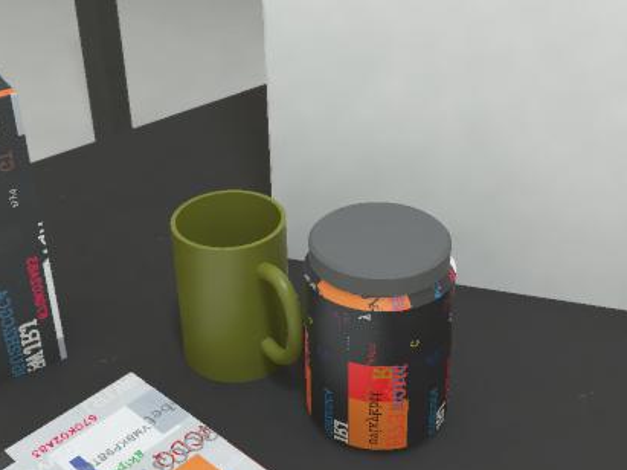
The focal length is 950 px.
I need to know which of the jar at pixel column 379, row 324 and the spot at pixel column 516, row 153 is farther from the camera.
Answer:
the spot at pixel column 516, row 153
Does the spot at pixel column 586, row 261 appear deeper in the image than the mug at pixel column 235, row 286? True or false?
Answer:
true
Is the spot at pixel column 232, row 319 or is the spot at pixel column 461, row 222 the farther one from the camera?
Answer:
the spot at pixel column 461, row 222
